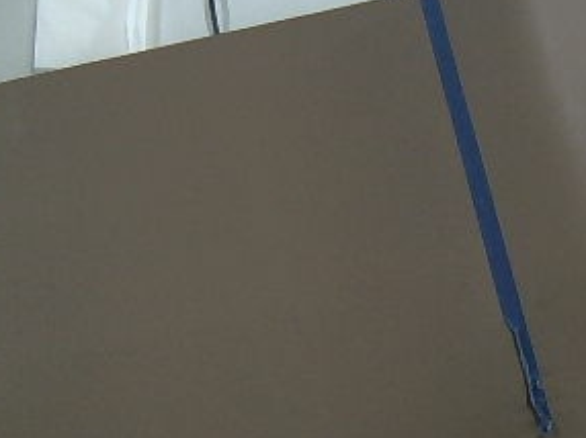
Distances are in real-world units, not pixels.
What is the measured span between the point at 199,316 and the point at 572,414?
7.45 inches

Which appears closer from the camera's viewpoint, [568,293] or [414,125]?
[568,293]

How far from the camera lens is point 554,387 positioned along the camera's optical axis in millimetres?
433

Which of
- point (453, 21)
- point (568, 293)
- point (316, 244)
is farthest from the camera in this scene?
point (453, 21)

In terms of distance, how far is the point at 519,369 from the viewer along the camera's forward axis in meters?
0.440

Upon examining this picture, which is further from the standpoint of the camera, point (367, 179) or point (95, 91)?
point (95, 91)

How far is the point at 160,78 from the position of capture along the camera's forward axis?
543 millimetres

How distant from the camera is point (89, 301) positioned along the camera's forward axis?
0.500 meters

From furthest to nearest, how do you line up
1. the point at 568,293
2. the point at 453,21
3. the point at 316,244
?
the point at 453,21, the point at 316,244, the point at 568,293

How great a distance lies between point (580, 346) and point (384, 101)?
0.168m

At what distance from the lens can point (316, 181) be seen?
0.500m

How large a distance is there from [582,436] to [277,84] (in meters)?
0.246

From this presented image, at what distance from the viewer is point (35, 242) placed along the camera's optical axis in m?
0.519

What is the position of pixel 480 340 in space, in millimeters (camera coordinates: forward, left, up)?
(449, -90, -58)

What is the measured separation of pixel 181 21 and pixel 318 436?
13.43 inches

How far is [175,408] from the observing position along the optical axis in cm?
46.8

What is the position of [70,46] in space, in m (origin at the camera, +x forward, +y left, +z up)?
(0.671, 0.145, 0.114)

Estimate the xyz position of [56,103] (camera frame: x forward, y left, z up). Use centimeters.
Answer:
(55.0, 12.7, 6.2)

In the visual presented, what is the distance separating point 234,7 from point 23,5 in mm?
147

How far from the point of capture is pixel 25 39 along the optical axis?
69.2cm

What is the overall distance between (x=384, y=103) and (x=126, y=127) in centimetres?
14.0

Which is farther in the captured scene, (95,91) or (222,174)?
(95,91)

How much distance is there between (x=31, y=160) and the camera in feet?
1.768
